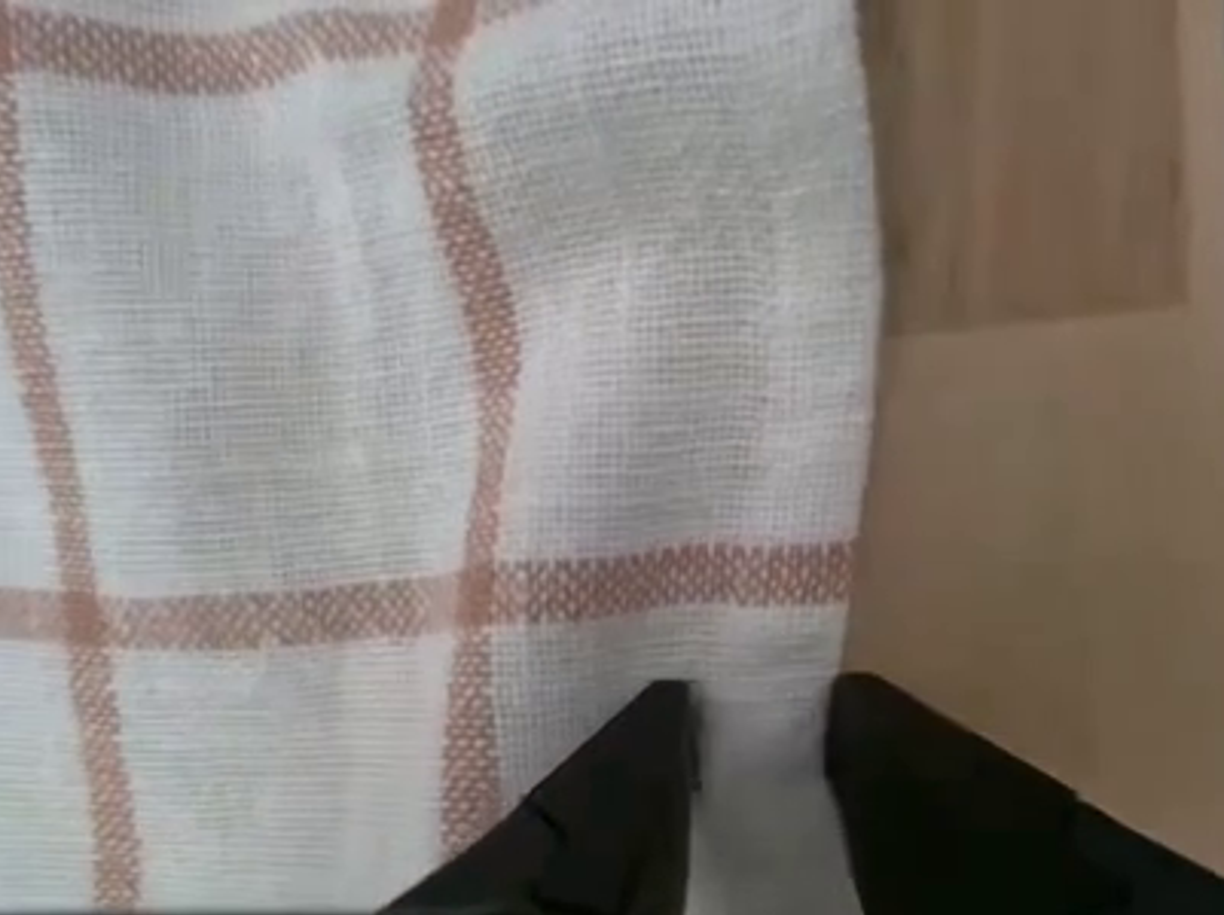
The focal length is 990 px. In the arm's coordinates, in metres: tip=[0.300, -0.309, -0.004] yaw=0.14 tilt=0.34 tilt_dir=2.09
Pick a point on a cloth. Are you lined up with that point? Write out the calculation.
Cloth: at (288, 330)
Going straight down, the gripper lands at: (777, 728)
Error right in the image ~ -0.059 m
Error up in the image ~ 0.046 m
Image right, in the arm's axes = (cos(yaw), sin(yaw)) = (cos(0.14), sin(0.14)) = (0.990, 0.140)
Image up, in the arm's axes = (-sin(yaw), cos(yaw)) = (-0.140, 0.990)
Move = error right * image right + error up * image up = -0.059 * (0.990, 0.140) + 0.046 * (-0.140, 0.990) = (-0.065, 0.037) m
Target = tip + move = (0.300, -0.309) + (-0.065, 0.037) = (0.235, -0.272) m
Length of the move = sqrt((-0.065)**2 + 0.037**2) = 0.075 m
Lined up (within 0.02 m)? 0.075 >= 0.02, so no
